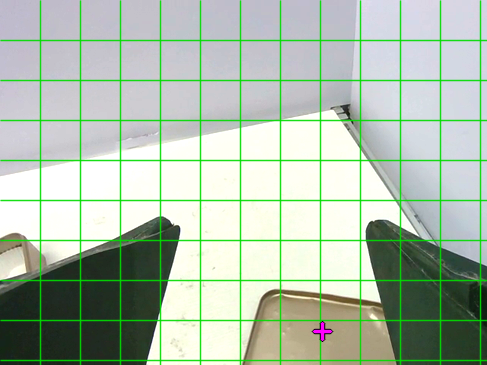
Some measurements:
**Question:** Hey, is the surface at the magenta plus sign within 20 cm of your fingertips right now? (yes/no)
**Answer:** no

